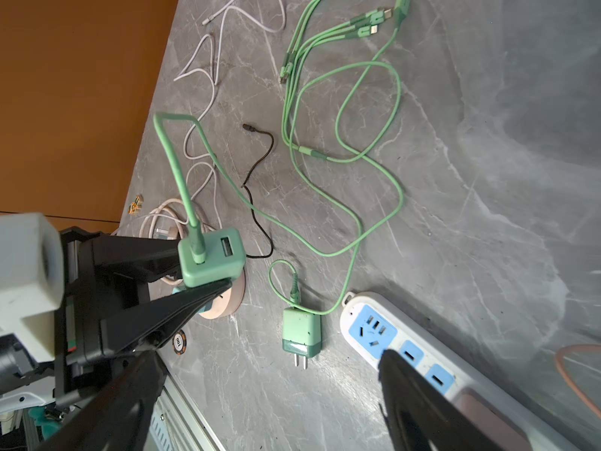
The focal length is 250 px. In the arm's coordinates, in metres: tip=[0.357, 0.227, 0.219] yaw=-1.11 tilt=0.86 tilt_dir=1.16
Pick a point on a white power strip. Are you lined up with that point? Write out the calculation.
White power strip: pixel (378, 327)
Spot straight below the gripper: (385, 304)
Gap right in the image ≈ -0.007 m
Gap up in the image ≈ -0.020 m
Image right, in the arm's axes = (cos(yaw), sin(yaw)) = (cos(-1.11), sin(-1.11)) = (0.445, -0.896)
Image up, in the arm's axes = (-sin(yaw), cos(yaw)) = (0.896, 0.445)
Move = gap right × image right + gap up × image up = -0.007 × (0.445, -0.896) + (-0.020) × (0.896, 0.445) = (-0.021, -0.003) m
New position = tip + move = (0.357, 0.227) + (-0.021, -0.003) = (0.336, 0.224) m
Distance to move = √((-0.021)² + (-0.003)²) = 0.021 m
Lined up (within 0.02 m)? 0.021 ≥ 0.02, so no
